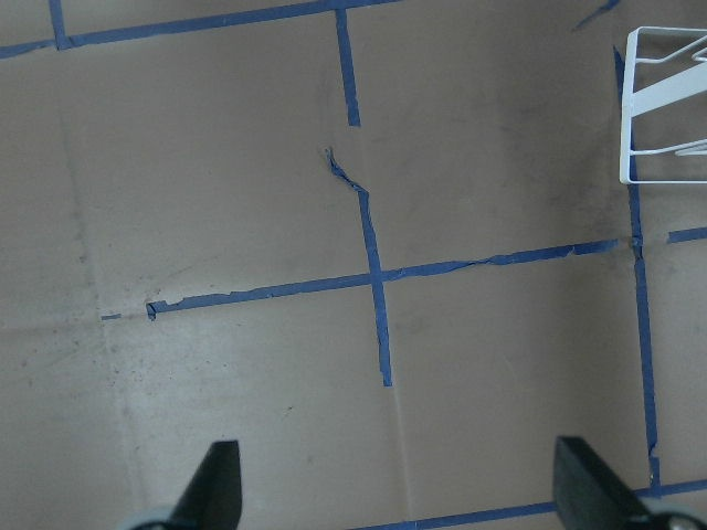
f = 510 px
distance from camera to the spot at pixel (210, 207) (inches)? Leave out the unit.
17.8
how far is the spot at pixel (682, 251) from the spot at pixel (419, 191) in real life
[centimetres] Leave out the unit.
24.6
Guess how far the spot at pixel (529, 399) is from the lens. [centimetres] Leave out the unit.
47.2
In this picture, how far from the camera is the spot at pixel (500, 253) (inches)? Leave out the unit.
18.1
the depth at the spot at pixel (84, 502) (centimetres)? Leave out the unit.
47.4
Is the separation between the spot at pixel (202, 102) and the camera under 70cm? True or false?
true
